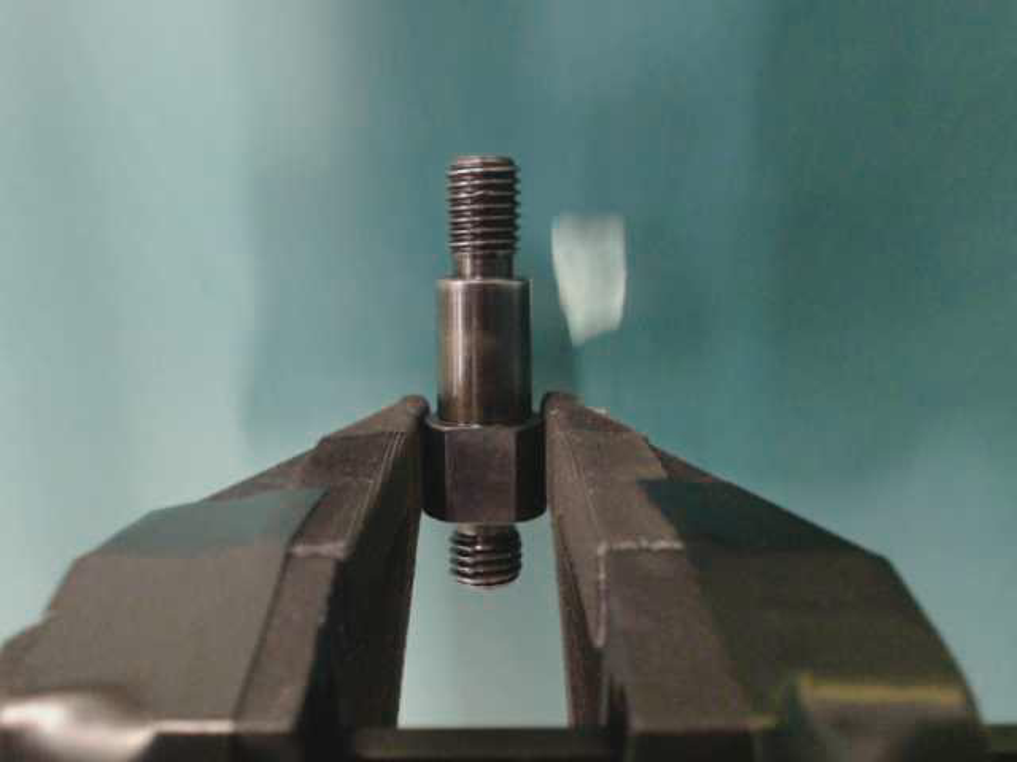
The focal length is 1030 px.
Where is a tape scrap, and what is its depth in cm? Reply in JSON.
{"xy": [590, 273], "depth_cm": 17.9}
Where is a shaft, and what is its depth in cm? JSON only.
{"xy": [485, 342], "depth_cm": 15.4}
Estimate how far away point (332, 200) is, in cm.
17.8
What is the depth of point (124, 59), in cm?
17.5
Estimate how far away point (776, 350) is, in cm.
18.0
